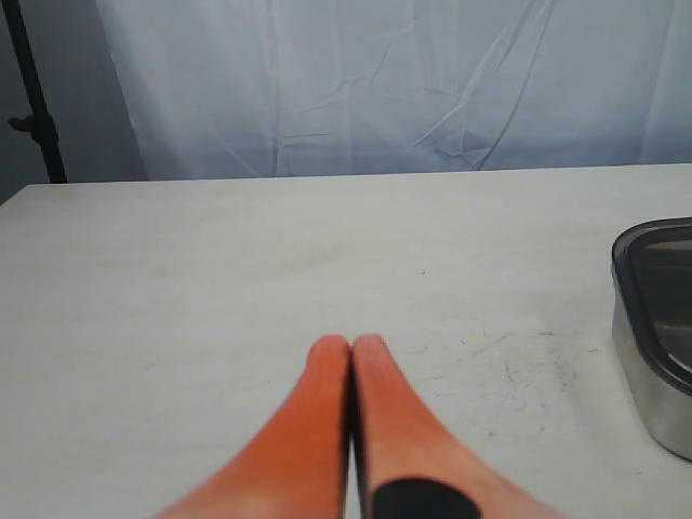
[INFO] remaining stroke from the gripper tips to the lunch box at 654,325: 17.8 cm.
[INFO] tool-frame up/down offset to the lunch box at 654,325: Down by 8.9 cm.
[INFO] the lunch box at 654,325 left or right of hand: Right.
